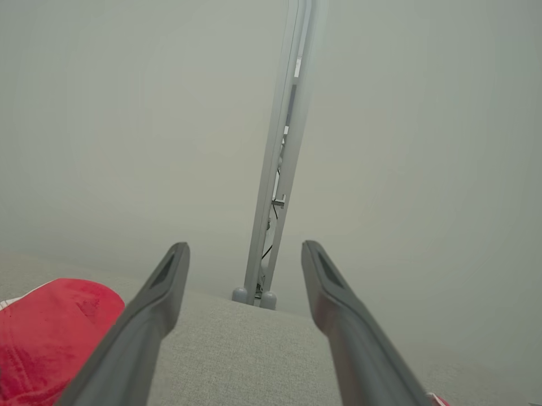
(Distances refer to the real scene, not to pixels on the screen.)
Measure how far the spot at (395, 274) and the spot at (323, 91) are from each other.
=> roughly 44.6 centimetres
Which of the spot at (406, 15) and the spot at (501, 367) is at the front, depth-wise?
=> the spot at (406, 15)
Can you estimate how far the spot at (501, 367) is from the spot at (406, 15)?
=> roughly 83.9 centimetres
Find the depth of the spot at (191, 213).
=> roughly 67.4 centimetres
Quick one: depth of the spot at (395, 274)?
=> roughly 67.7 centimetres
